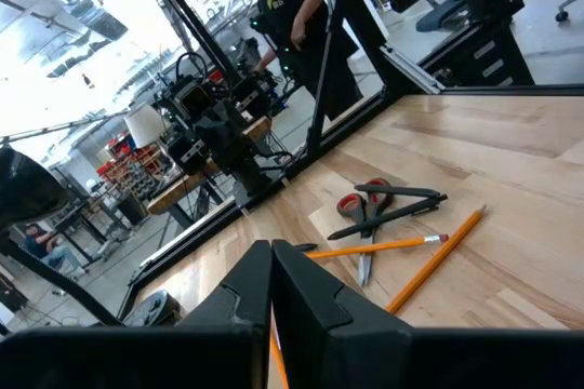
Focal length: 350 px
If the gripper moved a little to the left in this view, would it get closer to the scissors located at (361,210)? no
When rendering a z-buffer whose values increase with distance from the camera, which has the larger value, the scissors located at (361,210) or the pencil located at (407,292)? the scissors
A time-of-flight sensor at the camera times light round trips. Which gives the longer round trip: the pencil located at (407,292) or the scissors located at (361,210)? the scissors
Would the pencil located at (407,292) survive a crop that discards the right half of the image? no
